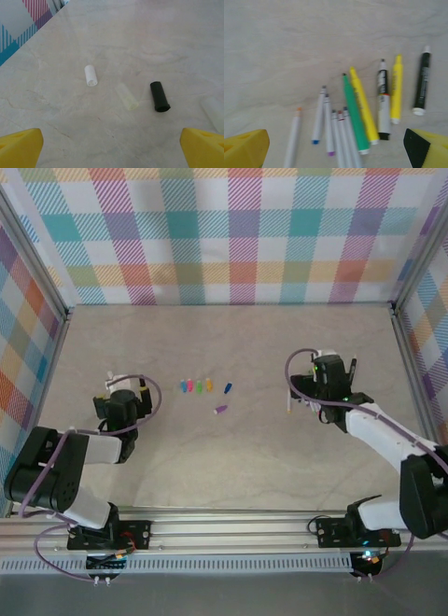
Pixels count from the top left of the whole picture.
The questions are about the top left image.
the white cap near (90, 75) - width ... 15 mm
